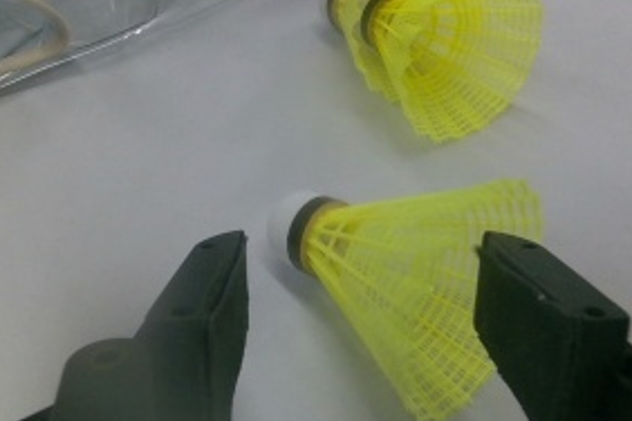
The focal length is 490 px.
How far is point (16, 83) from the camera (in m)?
0.255
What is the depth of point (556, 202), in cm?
17.7
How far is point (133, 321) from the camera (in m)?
0.167
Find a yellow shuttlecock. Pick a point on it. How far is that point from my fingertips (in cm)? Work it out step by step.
Where the fingertips would meet: at (358, 273), depth ≈ 11.2 cm
Yellow shuttlecock: at (440, 25), depth ≈ 21.1 cm
Ahead = object depth - fingertip depth = 21.1 - 11.2 = 9.9 cm
Right of the fingertips ≈ 4.4 cm
Down from the fingertips ≈ -10.1 cm
Total distance = √(ahead² + right² + down²) = √(9.9² + 4.4² + (-10.1)²) = 14.8 cm
